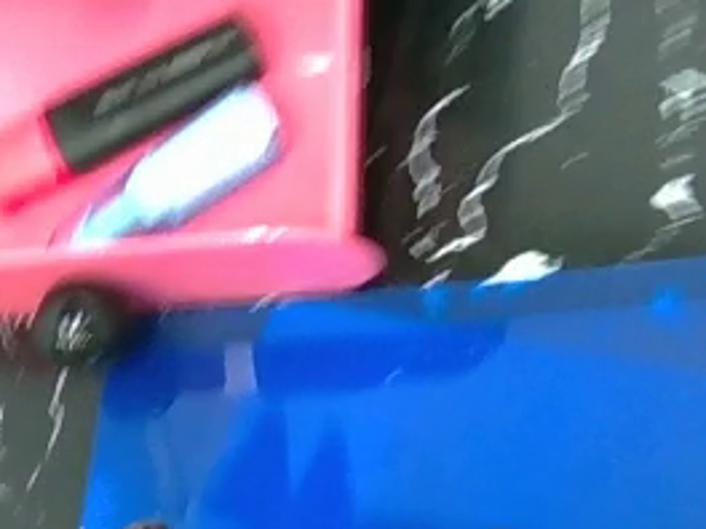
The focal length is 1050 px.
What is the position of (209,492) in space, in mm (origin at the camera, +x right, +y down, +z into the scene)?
(-42, 66, 297)

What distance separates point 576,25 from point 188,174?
0.126m

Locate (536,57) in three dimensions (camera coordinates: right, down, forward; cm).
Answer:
(5.5, -6.2, 33.2)

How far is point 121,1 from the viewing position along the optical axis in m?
0.371

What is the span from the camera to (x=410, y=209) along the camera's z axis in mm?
325

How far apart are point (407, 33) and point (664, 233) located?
0.355ft

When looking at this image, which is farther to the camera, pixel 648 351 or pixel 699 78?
pixel 699 78

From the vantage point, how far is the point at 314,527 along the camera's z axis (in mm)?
284

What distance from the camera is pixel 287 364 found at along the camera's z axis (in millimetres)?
311

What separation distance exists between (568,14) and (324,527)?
0.567 ft

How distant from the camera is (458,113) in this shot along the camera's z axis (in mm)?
333

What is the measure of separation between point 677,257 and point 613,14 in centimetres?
8.2

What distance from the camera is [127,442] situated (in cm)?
31.3

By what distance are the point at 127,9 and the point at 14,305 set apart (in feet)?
0.358

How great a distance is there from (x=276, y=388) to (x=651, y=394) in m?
0.106

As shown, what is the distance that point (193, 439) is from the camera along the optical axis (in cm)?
30.7

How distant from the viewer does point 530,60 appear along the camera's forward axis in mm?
332

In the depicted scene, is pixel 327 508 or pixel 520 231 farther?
pixel 520 231

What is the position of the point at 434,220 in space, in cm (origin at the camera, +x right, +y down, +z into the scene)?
(2.4, -1.2, 32.1)

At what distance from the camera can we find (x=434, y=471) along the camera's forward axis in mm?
283
